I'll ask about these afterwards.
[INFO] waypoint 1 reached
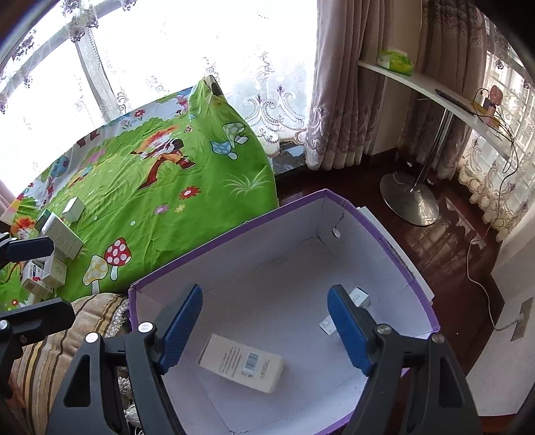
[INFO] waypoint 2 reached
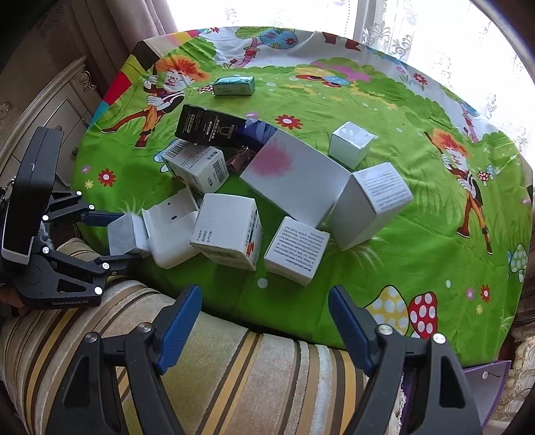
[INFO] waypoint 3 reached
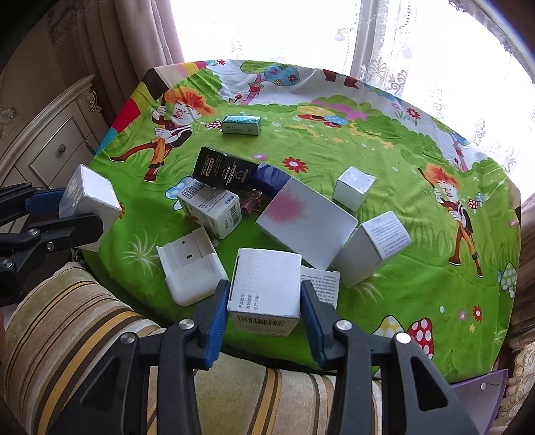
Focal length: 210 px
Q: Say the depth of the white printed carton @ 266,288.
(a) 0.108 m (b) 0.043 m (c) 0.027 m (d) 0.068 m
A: a
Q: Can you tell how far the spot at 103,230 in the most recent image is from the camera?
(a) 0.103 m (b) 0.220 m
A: a
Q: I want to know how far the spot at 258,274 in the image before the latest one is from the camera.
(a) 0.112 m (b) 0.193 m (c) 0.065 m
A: b
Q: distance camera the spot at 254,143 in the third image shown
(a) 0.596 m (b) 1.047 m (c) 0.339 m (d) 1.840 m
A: c
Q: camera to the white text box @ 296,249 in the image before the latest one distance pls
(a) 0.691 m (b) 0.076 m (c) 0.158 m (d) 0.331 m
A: c
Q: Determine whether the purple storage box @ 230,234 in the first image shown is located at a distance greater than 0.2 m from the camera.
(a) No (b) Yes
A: b
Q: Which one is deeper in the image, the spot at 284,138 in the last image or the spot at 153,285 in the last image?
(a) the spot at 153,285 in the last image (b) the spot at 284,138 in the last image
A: b
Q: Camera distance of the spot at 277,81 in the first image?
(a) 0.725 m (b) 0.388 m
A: a
